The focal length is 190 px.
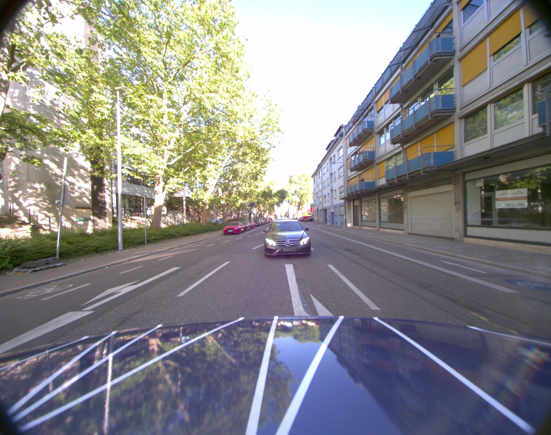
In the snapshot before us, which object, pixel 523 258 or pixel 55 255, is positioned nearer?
pixel 523 258

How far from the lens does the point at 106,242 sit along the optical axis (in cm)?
1012

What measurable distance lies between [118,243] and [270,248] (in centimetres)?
951

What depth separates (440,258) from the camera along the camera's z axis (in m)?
7.59

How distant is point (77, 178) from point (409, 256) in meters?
23.8

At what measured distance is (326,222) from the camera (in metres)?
40.0

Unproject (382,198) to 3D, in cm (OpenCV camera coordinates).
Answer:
(915, -187, 1677)

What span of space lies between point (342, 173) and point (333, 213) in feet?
29.0

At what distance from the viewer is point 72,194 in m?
15.6

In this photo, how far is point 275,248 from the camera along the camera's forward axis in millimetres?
7034

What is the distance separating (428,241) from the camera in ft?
36.1

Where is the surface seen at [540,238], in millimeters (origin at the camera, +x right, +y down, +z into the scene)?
(8944, 640, 6547)

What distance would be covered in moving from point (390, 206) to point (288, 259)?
18345 millimetres

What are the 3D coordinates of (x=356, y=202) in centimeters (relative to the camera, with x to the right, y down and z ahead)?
(935, -204, 2267)

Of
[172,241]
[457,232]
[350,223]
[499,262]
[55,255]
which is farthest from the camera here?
[350,223]

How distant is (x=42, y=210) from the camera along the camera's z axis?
1370 cm

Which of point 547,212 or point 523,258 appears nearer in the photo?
point 523,258

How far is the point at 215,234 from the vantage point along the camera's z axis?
22.0 m

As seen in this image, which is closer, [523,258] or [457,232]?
[523,258]

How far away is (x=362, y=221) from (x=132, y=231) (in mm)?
20932

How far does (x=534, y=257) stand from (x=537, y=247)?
372mm

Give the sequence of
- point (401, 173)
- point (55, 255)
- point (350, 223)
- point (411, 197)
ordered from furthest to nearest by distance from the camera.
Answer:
point (350, 223) > point (411, 197) > point (401, 173) > point (55, 255)

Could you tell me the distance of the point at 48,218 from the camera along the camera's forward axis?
1398cm
